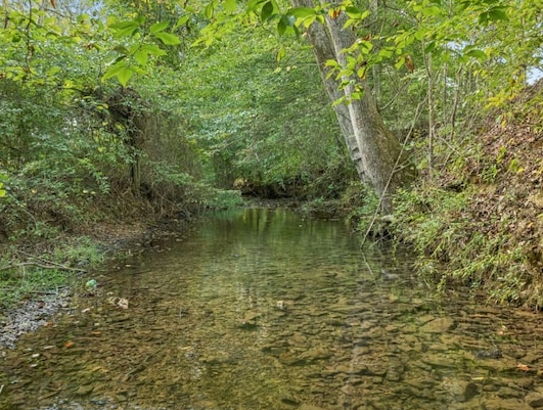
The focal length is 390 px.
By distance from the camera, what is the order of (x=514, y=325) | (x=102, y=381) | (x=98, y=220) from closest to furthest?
(x=102, y=381) → (x=514, y=325) → (x=98, y=220)

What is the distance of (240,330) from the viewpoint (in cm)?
404

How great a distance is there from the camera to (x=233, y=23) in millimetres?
3778

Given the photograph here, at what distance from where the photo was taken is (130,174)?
12.3m

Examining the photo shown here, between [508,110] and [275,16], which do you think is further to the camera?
[508,110]

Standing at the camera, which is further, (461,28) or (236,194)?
(236,194)

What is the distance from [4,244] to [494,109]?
8.56 meters

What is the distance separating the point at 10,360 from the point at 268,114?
33.9 feet

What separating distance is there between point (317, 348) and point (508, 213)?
10.5 ft

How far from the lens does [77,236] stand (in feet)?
28.3

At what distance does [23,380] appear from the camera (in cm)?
303

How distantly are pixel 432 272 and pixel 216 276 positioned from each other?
3440mm

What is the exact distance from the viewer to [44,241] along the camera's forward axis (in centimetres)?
731

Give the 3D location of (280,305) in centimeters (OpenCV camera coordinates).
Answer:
(11, 125, 484)

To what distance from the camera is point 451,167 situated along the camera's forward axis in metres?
6.93

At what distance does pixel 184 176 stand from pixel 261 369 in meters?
10.3

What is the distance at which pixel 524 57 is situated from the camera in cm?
462

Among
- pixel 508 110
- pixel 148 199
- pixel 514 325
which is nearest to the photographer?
pixel 514 325

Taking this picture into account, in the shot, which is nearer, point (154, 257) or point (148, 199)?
point (154, 257)

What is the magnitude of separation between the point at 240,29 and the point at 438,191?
25.7ft

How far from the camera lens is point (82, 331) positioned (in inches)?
158

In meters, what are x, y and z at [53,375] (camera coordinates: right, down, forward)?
(-1.76, 1.38, 3.12)

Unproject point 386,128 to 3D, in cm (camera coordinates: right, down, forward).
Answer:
(266, -178, 909)
